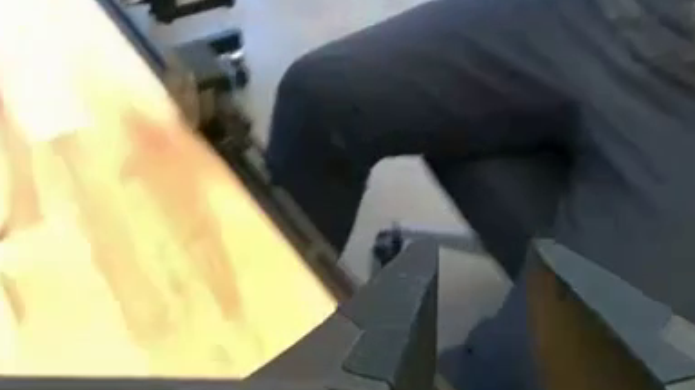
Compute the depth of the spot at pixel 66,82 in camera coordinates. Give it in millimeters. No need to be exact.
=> 488 mm
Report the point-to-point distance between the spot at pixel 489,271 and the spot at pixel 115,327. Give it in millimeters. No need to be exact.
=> 1004 mm
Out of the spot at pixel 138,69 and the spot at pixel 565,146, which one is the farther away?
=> the spot at pixel 565,146
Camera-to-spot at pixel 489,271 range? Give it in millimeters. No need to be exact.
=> 1245 mm
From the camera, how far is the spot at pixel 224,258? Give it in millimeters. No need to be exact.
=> 378 mm
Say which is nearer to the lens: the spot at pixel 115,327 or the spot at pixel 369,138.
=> the spot at pixel 115,327
